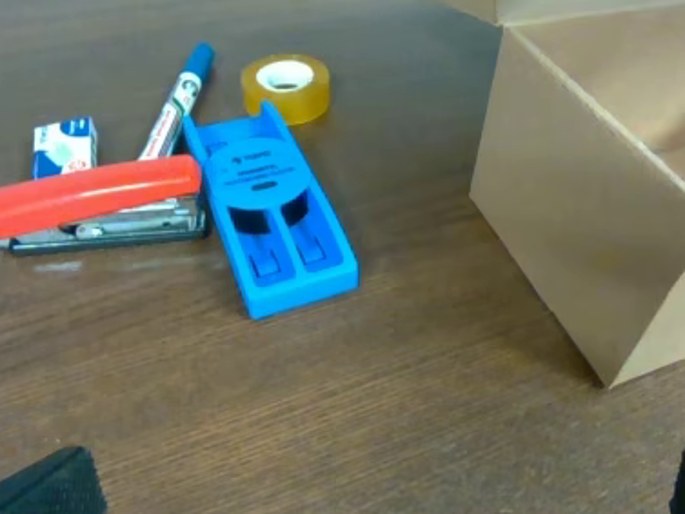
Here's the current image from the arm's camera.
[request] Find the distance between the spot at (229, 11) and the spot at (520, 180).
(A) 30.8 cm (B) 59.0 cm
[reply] (A) 30.8 cm
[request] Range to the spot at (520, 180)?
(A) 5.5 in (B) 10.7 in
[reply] (B) 10.7 in
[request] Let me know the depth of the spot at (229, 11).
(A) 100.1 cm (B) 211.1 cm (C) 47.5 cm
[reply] (C) 47.5 cm
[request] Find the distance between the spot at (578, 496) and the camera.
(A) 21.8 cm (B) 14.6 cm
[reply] (A) 21.8 cm
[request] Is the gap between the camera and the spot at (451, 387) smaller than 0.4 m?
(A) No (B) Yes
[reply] (B) Yes
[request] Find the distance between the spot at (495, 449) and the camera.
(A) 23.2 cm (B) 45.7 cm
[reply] (A) 23.2 cm
